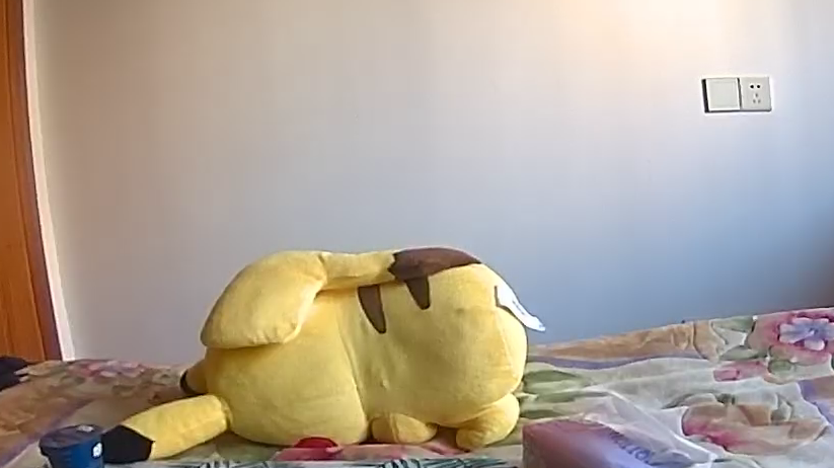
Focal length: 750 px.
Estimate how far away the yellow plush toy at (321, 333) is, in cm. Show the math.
Actual size: about 21.6 cm
Opposite edges: (318, 252), (325, 436)
Size in pixels = sqrt((325 - 318)^2 + (436 - 252)^2) = 184 px
Depth = focal length * actual size / size in pixels = 750 * 21.6 / 184 = 88.0 cm
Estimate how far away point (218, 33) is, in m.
1.81
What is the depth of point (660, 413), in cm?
82.9
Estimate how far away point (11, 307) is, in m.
1.84
